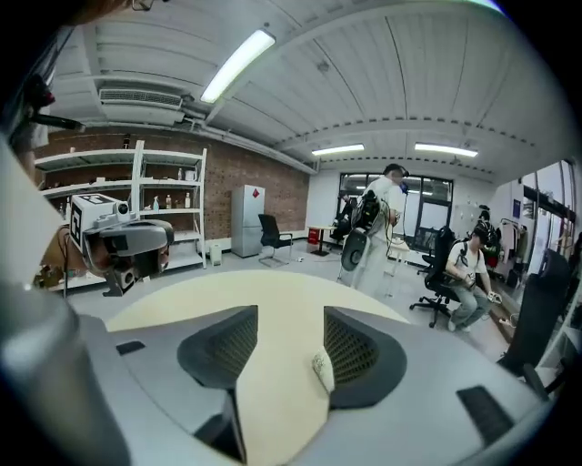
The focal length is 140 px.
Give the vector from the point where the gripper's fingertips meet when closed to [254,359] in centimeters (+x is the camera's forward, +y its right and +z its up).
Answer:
(16.7, -7.9, -24.6)

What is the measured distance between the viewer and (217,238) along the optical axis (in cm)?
294.3

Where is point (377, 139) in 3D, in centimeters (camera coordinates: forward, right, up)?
(240.0, 201.0, 223.0)

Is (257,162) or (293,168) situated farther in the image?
(293,168)

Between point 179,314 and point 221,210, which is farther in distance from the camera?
point 221,210

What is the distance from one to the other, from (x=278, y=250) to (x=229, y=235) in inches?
51.22

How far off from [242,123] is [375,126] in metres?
2.636

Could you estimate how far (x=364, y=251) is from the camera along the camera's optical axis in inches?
51.48

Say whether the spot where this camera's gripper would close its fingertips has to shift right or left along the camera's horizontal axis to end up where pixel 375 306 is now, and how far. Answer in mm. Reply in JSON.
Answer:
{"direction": "right", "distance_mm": 368}

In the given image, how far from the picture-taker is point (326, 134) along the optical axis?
2465 millimetres

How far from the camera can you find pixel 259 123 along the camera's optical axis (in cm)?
238.8

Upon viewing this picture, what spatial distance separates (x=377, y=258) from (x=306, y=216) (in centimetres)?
425.5

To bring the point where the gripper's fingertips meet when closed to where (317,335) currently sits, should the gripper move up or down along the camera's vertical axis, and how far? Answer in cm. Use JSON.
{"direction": "down", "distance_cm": 23.9}

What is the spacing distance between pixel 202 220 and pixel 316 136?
2875 millimetres

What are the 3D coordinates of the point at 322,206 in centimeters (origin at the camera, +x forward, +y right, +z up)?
(492.4, 123.8, 119.0)

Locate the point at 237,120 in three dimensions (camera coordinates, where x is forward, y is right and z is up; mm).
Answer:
(2239, -1049, 2433)

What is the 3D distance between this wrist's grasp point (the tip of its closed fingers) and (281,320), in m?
0.374

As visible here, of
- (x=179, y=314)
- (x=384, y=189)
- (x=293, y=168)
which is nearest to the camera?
(x=179, y=314)

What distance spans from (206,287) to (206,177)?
275.0 cm

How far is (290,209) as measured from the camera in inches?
180.35

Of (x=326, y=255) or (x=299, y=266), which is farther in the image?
(x=326, y=255)

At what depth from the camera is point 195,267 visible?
2.237 m

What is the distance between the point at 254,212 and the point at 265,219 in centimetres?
51.4

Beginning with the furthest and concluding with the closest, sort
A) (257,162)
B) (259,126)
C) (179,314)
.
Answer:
(257,162), (259,126), (179,314)

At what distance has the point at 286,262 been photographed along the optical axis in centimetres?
291.2

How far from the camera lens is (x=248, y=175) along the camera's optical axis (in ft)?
10.346

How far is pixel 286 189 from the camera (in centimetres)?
424.3
